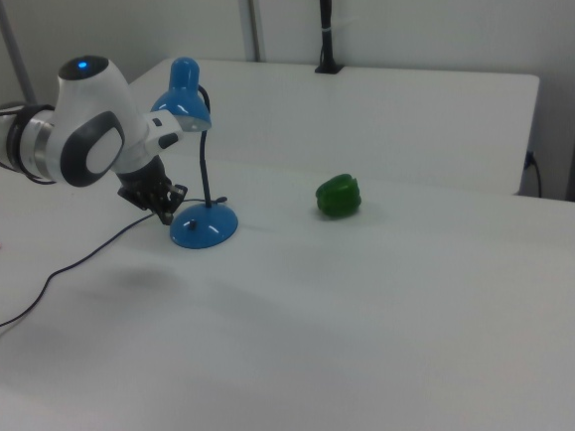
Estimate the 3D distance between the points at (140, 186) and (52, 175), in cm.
17.9
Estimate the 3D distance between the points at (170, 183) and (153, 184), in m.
0.040
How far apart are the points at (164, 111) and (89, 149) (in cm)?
19.7
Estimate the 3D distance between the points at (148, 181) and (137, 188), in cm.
2.2
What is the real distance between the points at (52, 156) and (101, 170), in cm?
6.8
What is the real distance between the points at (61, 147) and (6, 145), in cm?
9.6
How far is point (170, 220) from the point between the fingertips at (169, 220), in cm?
1.5
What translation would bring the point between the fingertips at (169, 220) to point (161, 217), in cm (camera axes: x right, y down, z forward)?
-1.1, -0.6, -2.3
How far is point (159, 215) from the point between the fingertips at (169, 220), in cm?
3.1
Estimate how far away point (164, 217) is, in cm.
106.8
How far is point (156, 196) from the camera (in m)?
1.006
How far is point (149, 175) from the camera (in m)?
0.954
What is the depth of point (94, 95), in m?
0.809
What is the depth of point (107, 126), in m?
0.817
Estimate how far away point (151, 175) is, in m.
0.957
